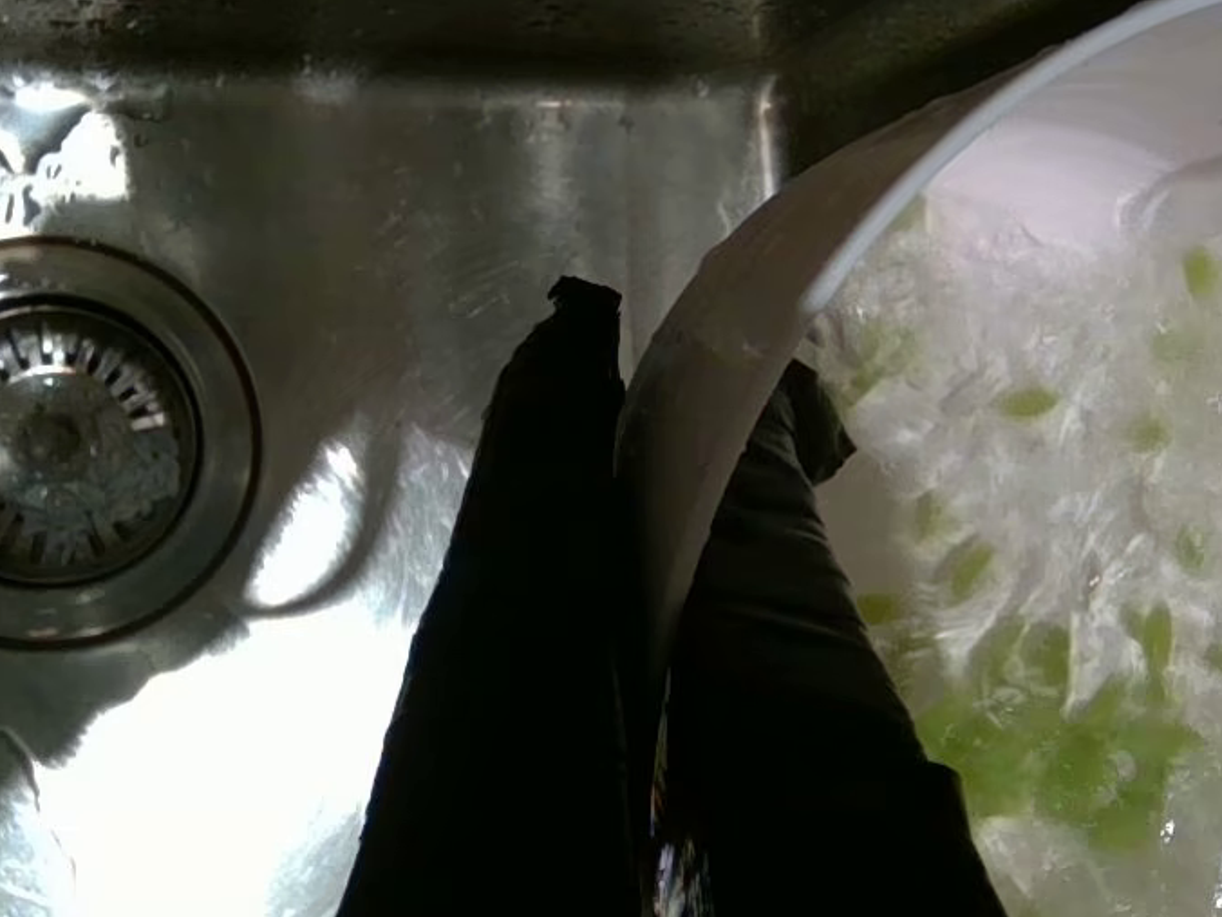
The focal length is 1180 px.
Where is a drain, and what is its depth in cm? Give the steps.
Location: (40, 449)
Edges: (37, 239), (37, 642)
Span in pixels = 642 - 239 = 403 px
True span ~ 11.2 cm
Depth = focal length * true span / span in pixels = 1180 * 11.2 / 403 = 32.8 cm
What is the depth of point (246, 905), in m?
0.345
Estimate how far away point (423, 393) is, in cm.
35.1
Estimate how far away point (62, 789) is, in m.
0.330
